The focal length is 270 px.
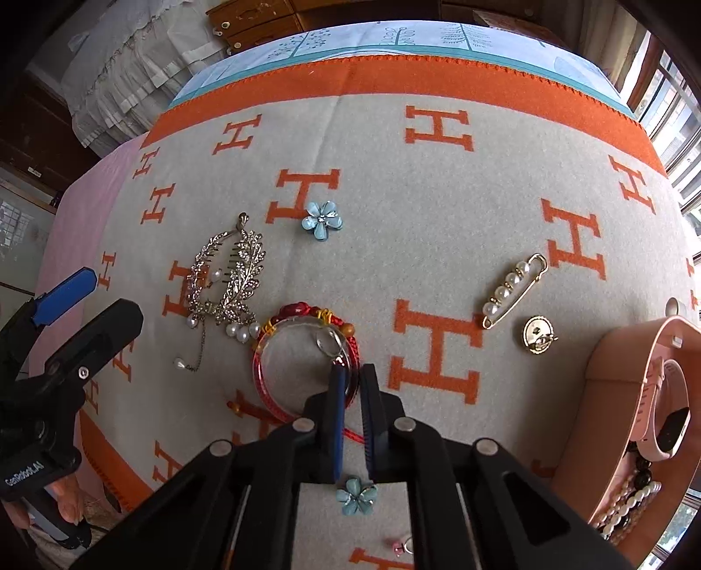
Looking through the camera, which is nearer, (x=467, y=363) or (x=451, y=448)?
(x=451, y=448)

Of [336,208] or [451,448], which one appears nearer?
[451,448]

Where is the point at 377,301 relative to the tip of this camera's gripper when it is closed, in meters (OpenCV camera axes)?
(0.012, -0.037, 0.006)

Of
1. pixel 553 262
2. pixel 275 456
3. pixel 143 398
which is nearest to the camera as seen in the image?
pixel 275 456

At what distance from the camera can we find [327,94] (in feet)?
0.587

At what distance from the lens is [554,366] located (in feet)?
0.351

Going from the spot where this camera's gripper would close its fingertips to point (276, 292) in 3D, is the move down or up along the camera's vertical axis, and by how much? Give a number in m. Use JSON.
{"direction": "up", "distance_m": 0.042}

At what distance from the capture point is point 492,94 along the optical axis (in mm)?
145

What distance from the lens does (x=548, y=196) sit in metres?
0.123

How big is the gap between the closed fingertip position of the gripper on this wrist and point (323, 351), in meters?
0.020

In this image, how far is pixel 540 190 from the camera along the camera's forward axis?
0.410ft

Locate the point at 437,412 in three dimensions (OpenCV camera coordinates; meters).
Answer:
(0.042, 0.054, 0.118)

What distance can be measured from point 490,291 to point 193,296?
185 millimetres

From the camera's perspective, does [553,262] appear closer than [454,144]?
Yes

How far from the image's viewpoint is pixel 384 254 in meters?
0.140

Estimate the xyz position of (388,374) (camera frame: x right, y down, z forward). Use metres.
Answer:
(0.018, 0.035, 0.127)

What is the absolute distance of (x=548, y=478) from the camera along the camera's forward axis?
0.093 m

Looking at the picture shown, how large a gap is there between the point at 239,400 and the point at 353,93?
0.243 meters

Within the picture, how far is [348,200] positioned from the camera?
15.1 cm

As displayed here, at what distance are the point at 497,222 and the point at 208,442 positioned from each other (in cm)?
22.4

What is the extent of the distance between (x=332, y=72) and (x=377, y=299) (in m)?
0.228

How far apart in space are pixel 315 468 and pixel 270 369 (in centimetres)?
8.4

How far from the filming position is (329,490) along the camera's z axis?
4.77 inches

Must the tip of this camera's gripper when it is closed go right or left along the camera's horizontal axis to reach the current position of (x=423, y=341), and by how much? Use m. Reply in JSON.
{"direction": "right", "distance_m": 0.034}

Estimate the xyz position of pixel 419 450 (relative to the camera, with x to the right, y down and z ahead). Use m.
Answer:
(0.019, 0.042, 0.066)

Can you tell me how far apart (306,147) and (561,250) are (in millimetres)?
181

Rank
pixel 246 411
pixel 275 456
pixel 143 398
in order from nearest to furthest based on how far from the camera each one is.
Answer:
1. pixel 275 456
2. pixel 246 411
3. pixel 143 398
